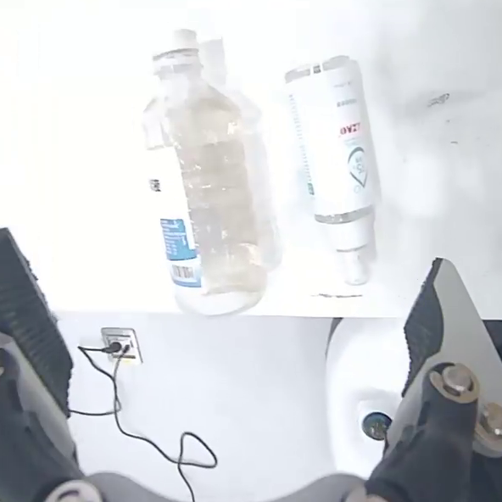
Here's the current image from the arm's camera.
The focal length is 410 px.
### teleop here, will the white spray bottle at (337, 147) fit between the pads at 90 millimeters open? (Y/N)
Y

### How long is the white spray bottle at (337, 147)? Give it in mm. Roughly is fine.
about 145 millimeters

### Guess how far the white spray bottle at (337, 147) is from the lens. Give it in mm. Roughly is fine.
about 235 millimeters

